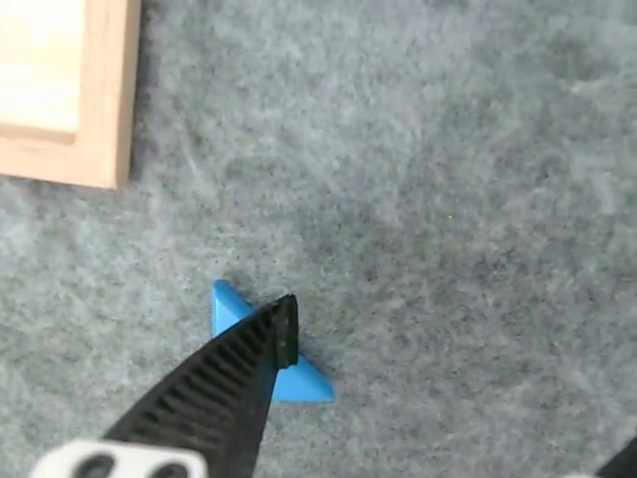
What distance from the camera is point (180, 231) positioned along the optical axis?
5.19 inches

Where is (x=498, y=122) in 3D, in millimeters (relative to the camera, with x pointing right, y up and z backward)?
(52, 31, -127)

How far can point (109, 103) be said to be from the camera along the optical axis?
115 mm

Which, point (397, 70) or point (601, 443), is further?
point (601, 443)

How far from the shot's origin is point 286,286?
0.445ft

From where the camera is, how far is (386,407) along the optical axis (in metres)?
0.144

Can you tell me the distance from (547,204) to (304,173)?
0.071 metres

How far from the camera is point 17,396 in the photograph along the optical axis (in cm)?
14.1

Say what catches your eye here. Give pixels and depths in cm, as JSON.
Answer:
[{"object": "blue triangle", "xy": [304, 380], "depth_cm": 13.3}]

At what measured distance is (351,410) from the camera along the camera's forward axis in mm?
144

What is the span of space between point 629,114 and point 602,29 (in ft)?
0.080

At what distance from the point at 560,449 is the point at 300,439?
8.6 centimetres

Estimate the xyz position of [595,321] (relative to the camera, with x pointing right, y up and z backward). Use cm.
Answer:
(8.6, -2.7, -13.9)

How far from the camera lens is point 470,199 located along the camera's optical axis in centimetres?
13.1

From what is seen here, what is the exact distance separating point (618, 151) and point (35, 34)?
16.2cm

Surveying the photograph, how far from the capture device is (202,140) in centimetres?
12.7
